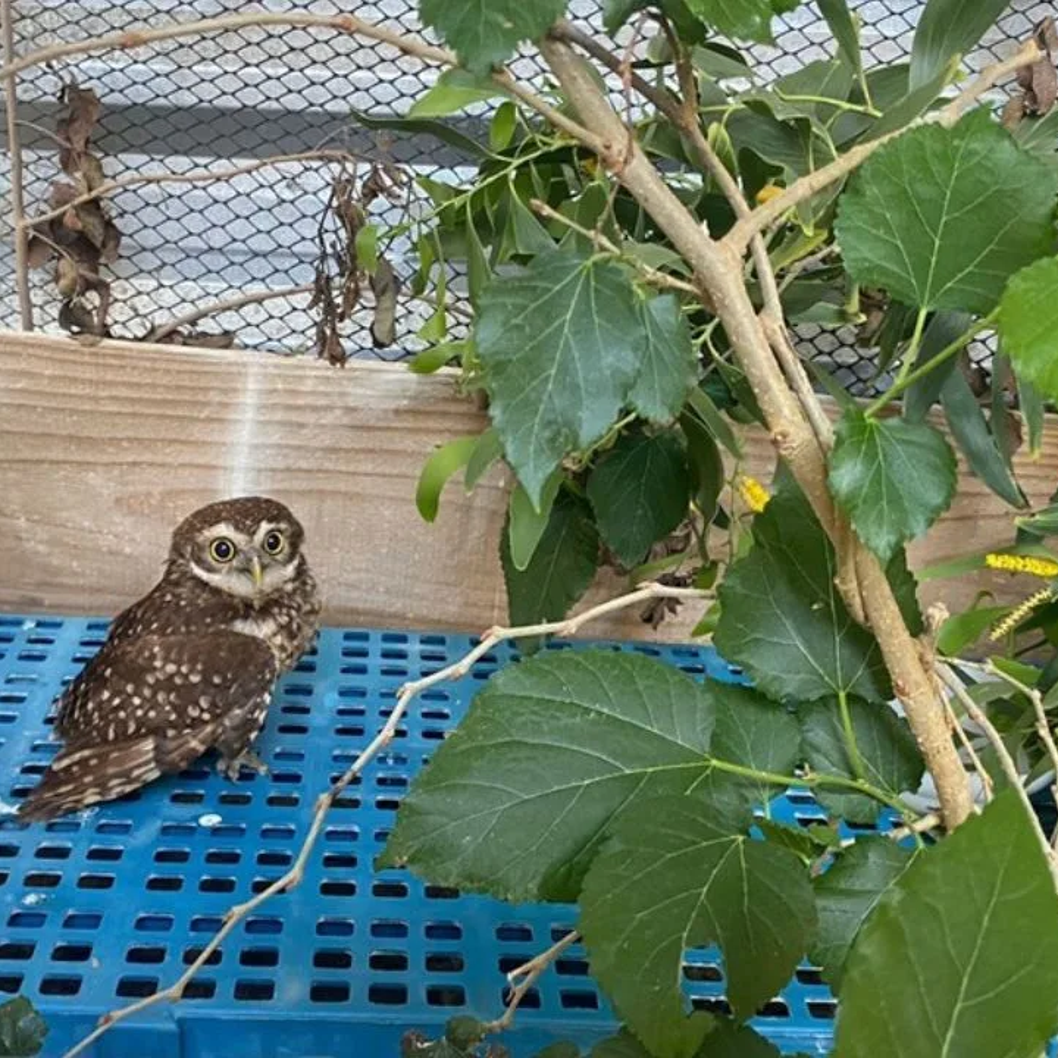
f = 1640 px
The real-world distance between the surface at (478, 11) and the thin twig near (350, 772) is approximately 289 millimeters.
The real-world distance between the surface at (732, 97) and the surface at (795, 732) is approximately 452 millimeters.
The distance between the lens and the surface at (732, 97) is 928 millimeters.
